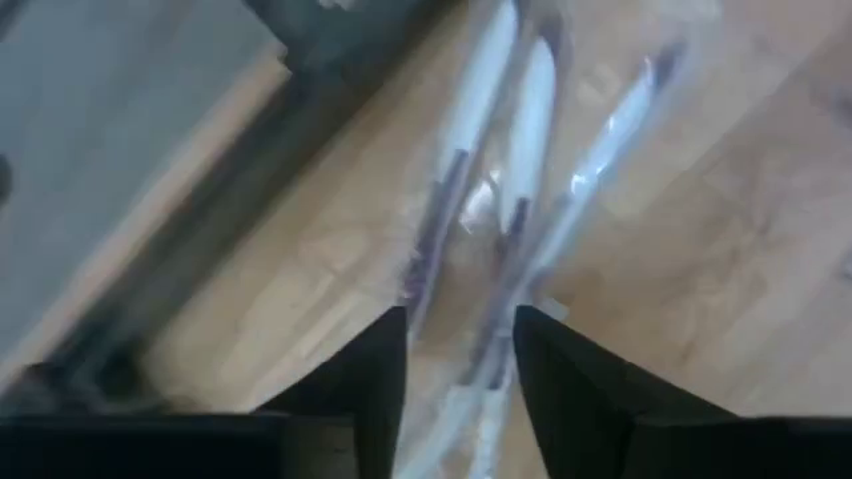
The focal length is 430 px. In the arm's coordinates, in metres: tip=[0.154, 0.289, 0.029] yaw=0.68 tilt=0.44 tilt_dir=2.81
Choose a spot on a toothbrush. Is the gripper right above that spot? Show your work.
Toothbrush: at (466, 125)
Going straight down, the gripper lands at: (485, 303)
Gap right in the image ≈ -0.005 m
Gap up in the image ≈ 0.058 m
Image right, in the arm's axes = (cos(yaw), sin(yaw)) = (cos(0.68), sin(0.68)) = (0.778, 0.629)
Image up, in the arm's axes = (-sin(yaw), cos(yaw)) = (-0.629, 0.778)
Move = gap right × image right + gap up × image up = -0.005 × (0.778, 0.629) + 0.058 × (-0.629, 0.778) = (-0.040, 0.042) m
New position = tip + move = (0.154, 0.289) + (-0.040, 0.042) = (0.114, 0.331) m
Length of the move = √((-0.040)² + 0.042²) = 0.058 m
Lined up (within 0.02 m)? 0.058 ≥ 0.02, so no
